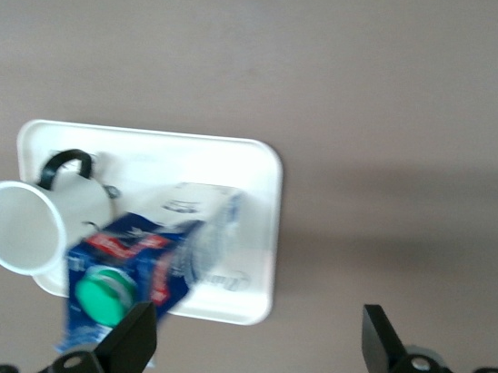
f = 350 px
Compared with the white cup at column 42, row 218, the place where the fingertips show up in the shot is lower.
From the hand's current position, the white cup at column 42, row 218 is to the left.
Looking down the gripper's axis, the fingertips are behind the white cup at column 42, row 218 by 0.241 m.
